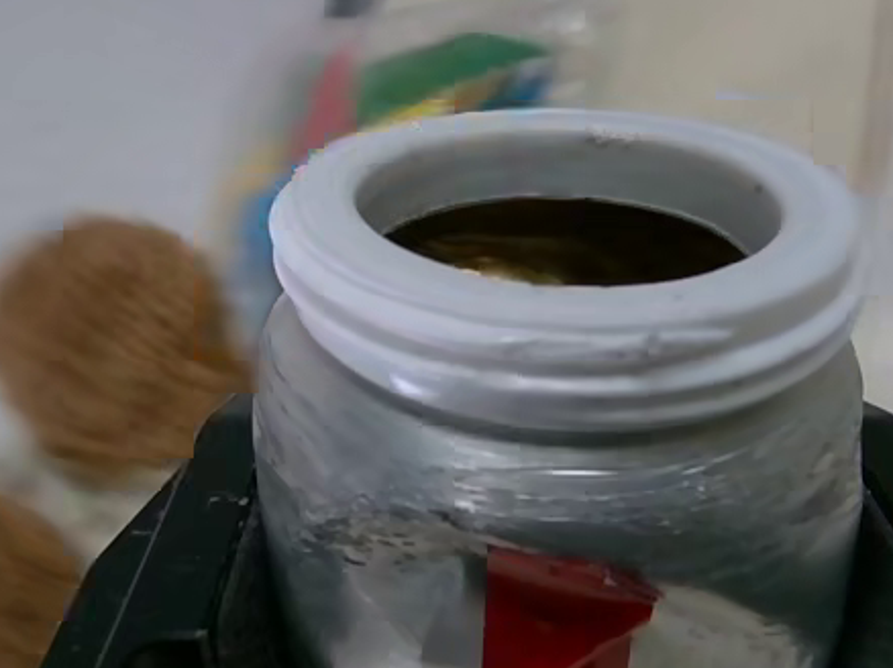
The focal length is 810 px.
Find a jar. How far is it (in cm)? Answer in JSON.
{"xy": [561, 506], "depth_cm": 5.5}
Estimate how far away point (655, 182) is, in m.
0.071
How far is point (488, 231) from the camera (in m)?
0.073
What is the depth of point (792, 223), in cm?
6.1
